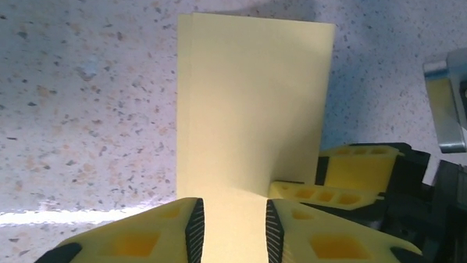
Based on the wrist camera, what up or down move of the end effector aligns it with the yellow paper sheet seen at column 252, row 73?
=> 0.010 m up
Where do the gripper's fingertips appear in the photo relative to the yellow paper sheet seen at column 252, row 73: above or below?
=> below
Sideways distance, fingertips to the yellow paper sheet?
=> 0.009 m right
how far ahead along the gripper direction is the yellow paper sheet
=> 0.088 m
